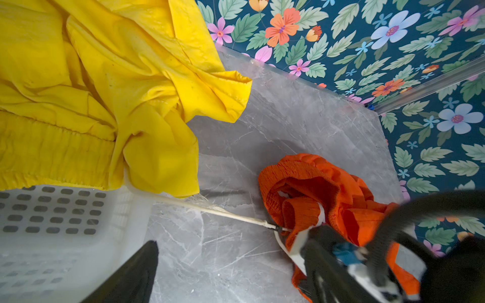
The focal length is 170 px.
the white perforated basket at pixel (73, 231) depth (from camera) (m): 0.190
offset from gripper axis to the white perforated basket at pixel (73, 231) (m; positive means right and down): -0.178, 0.072
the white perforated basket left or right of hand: left
